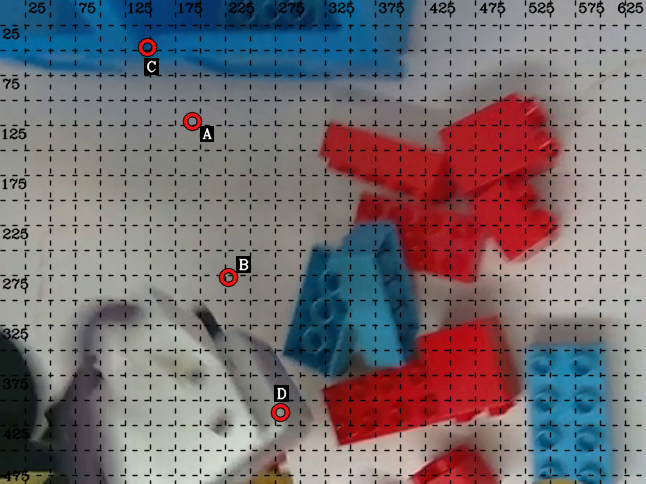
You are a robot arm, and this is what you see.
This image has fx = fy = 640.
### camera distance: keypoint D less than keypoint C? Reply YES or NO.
YES

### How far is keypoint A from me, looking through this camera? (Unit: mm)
406 mm

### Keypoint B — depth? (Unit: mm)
389 mm

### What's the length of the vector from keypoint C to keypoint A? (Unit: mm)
66 mm

